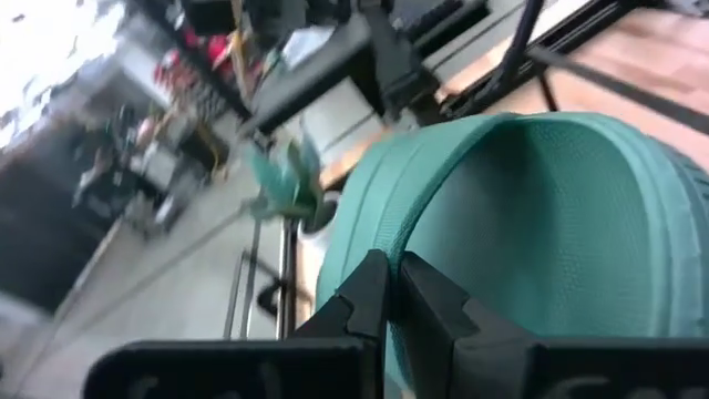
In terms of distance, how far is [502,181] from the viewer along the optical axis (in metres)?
0.14

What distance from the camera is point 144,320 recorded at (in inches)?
109.76

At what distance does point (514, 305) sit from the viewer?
0.438 ft

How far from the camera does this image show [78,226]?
3.91 m

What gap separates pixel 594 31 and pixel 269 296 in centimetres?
70.7

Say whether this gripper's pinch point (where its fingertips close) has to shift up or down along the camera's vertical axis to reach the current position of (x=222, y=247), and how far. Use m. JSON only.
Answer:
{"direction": "down", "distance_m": 0.331}

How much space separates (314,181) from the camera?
0.54 meters

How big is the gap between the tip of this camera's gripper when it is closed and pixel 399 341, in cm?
2.3

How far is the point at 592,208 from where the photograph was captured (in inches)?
4.45

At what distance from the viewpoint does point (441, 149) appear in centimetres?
10.5

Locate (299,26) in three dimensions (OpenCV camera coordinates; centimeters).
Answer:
(-4.7, -14.3, 28.9)

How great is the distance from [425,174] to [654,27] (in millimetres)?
642

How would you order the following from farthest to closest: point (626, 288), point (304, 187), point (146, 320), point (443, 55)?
point (146, 320)
point (443, 55)
point (304, 187)
point (626, 288)

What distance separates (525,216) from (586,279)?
29mm

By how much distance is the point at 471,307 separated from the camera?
0.226 ft

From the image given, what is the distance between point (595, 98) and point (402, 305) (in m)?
0.56

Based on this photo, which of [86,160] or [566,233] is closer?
[566,233]

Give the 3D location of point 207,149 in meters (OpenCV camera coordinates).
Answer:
(-1.631, -0.585, 3.883)

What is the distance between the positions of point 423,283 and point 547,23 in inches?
30.08

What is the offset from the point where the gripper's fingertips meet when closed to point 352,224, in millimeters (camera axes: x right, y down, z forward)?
(-12, -12, 12)

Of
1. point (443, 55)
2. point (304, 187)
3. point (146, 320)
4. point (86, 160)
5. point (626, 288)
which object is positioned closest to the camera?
point (626, 288)

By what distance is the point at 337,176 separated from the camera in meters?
0.78

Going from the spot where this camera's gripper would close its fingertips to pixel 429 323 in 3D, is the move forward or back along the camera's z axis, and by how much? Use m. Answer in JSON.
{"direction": "back", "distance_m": 0.041}

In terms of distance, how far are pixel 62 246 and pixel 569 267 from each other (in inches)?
195.40

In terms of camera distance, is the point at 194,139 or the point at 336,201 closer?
the point at 336,201

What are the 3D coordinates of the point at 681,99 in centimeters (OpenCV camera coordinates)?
(38.6, -12.4, 42.3)

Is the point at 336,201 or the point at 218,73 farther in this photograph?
the point at 218,73
